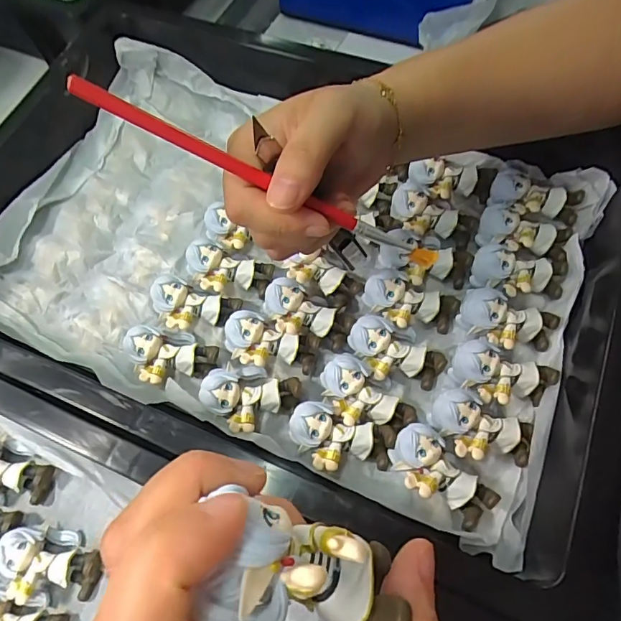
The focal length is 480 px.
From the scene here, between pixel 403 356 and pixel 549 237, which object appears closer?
pixel 403 356

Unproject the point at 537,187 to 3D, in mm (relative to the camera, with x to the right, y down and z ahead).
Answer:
(163, -89, 344)

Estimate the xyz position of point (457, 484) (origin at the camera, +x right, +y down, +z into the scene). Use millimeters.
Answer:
(83, 98, 266)

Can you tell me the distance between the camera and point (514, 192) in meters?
0.345

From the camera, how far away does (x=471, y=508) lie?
0.888ft

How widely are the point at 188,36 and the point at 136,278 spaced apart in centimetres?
20.7

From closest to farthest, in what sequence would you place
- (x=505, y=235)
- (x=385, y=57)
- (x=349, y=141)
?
1. (x=349, y=141)
2. (x=505, y=235)
3. (x=385, y=57)

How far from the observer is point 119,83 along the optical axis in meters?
0.413

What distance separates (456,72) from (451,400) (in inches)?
7.14

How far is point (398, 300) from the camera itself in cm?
32.0

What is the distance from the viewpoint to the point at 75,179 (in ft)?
1.278

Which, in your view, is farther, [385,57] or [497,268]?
[385,57]

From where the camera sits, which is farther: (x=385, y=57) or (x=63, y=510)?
(x=385, y=57)

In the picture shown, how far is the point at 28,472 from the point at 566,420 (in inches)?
13.59

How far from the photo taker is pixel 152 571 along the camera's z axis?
0.290 feet

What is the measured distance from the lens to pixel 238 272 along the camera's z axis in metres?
0.335

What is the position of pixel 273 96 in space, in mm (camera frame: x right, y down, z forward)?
(-31, -177, 395)

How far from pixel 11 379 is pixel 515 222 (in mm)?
330

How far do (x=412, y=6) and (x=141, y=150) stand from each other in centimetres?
27.9

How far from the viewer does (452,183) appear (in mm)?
363

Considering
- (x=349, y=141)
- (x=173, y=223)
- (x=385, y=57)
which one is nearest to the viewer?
(x=349, y=141)

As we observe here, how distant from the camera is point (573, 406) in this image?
11.45 inches

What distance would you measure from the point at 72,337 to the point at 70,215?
105mm
